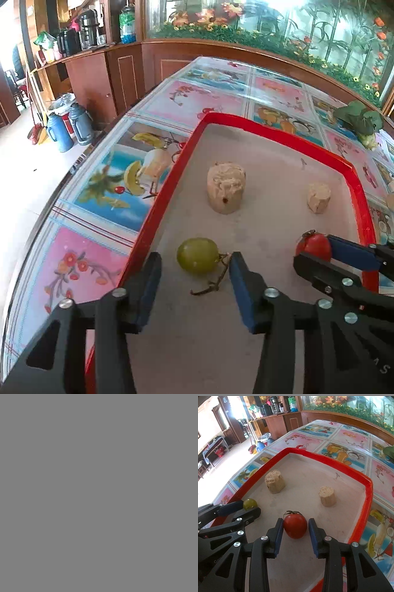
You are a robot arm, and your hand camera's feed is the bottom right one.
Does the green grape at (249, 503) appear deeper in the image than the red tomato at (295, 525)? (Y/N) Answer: Y
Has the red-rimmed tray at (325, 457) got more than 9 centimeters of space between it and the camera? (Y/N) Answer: Y
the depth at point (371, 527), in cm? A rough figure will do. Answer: 11
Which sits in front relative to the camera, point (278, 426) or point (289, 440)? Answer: point (289, 440)
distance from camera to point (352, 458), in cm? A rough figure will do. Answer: 19
